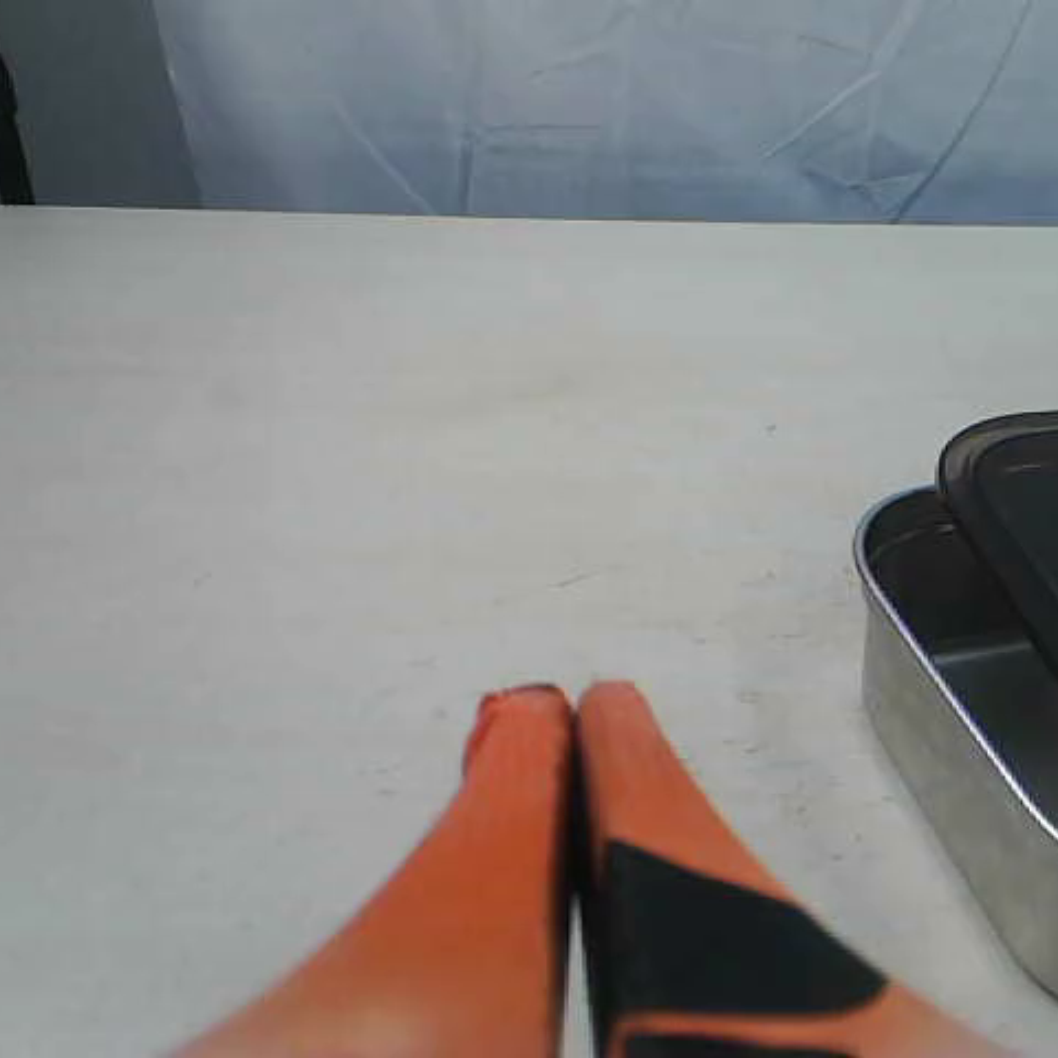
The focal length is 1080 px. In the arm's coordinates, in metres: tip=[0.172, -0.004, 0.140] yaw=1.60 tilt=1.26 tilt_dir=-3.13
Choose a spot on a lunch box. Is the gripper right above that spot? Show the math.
Lunch box: pixel (1006, 772)
Where the gripper would land: below the picture
Offset right in the picture ≈ 0.104 m
Offset up in the picture ≈ 0.080 m
Picture right, in the arm's axes = (cos(yaw), sin(yaw)) = (cos(1.60), sin(1.60)) = (-0.029, 1.000)
Picture up, in the arm's axes = (-sin(yaw), cos(yaw)) = (-1.000, -0.029)
Move = offset right × picture right + offset up × picture up = 0.104 × (-0.029, 1.000) + 0.080 × (-1.000, -0.029) = (-0.083, 0.102) m
Target = tip + move = (0.172, -0.004) + (-0.083, 0.102) = (0.089, 0.098) m
Distance to move = √((-0.083)² + 0.102²) = 0.132 m
Lined up (within 0.02 m)? 0.132 ≥ 0.02, so no
